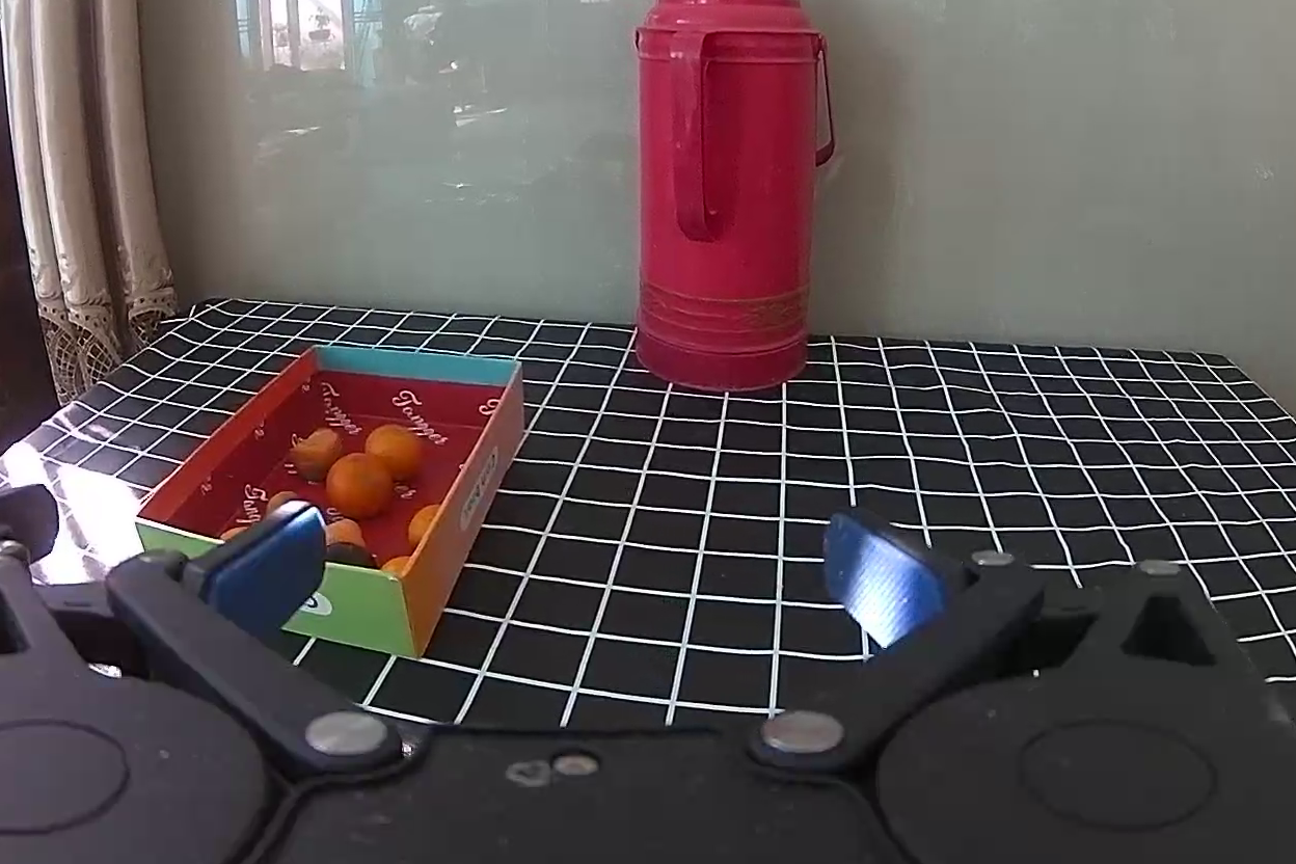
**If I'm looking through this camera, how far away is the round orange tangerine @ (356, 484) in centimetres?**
44.3 cm

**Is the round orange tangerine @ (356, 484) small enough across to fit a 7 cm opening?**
yes

